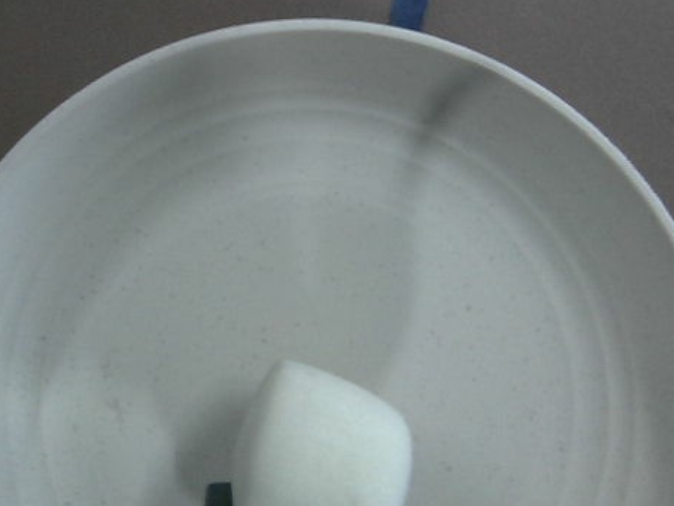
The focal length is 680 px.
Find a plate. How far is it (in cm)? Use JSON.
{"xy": [146, 288], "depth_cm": 18.8}
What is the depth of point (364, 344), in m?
0.187
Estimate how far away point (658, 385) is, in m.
0.173
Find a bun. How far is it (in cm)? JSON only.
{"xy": [325, 443], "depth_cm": 14.2}
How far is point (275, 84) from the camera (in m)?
0.179
